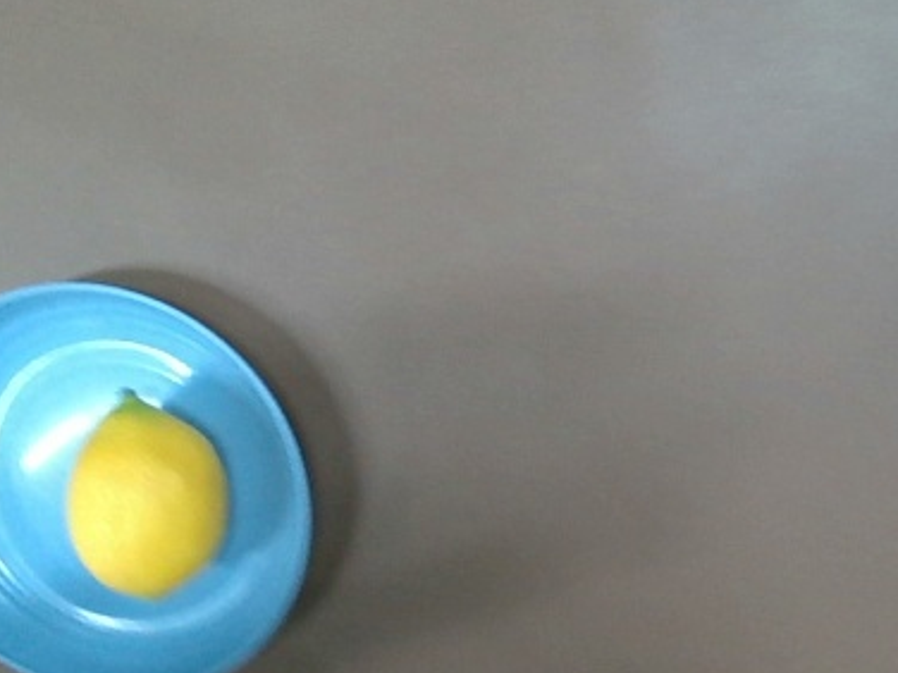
Prompt: Any idea how wide the lemon at column 146, row 507 is? No need to be exact. Use a full sentence.
Response: The lemon at column 146, row 507 has a width of 0.07 m.

Prompt: What's the depth to the lemon at column 146, row 507? No need to be exact. Use a full sentence.
Response: From the lens, the lemon at column 146, row 507 is about 0.38 m away.

